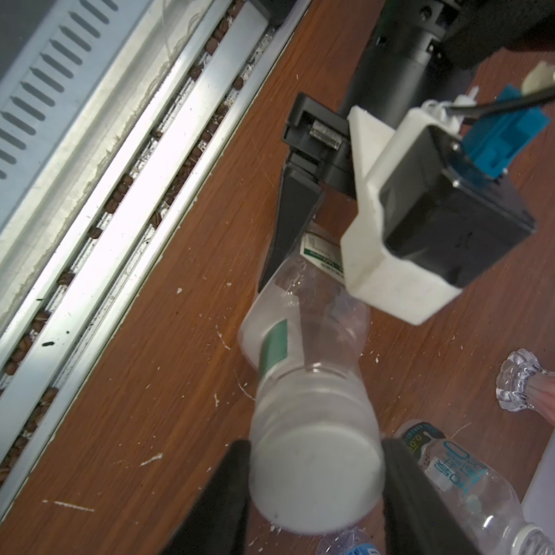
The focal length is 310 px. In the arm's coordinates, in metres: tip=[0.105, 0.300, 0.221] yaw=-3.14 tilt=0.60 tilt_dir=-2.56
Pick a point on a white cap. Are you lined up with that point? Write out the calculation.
White cap: at (317, 452)
Spot straight below the gripper: (305, 457)
Error right in the image ≈ -0.003 m
Error up in the image ≈ 0.010 m
Image right, in the arm's axes = (cos(yaw), sin(yaw)) = (cos(-3.14), sin(-3.14)) = (-1.000, -0.002)
Image up, in the arm's axes = (-sin(yaw), cos(yaw)) = (0.002, -1.000)
Move = error right × image right + error up × image up = -0.003 × (-1.000, -0.002) + 0.010 × (0.002, -1.000) = (0.003, -0.010) m
New position = tip + move = (0.105, 0.300) + (0.003, -0.010) = (0.108, 0.290) m
Distance to move = √(0.003² + (-0.010)²) = 0.010 m
Lined up (within 0.02 m)? 0.010 < 0.02, so yes
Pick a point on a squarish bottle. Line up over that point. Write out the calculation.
Squarish bottle: at (477, 494)
Spot straight below the gripper: (305, 457)
Error right in the image ≈ 0.238 m
Error up in the image ≈ -0.170 m
Image right, in the arm's axes = (cos(yaw), sin(yaw)) = (cos(-3.14), sin(-3.14)) = (-1.000, -0.002)
Image up, in the arm's axes = (-sin(yaw), cos(yaw)) = (0.002, -1.000)
Move = error right × image right + error up × image up = 0.238 × (-1.000, -0.002) + (-0.170) × (0.002, -1.000) = (-0.238, 0.170) m
New position = tip + move = (0.105, 0.300) + (-0.238, 0.170) = (-0.133, 0.470) m
Distance to move = √((-0.238)² + 0.170²) = 0.292 m
Lined up already (within 0.02 m)? 0.292 ≥ 0.02, so no
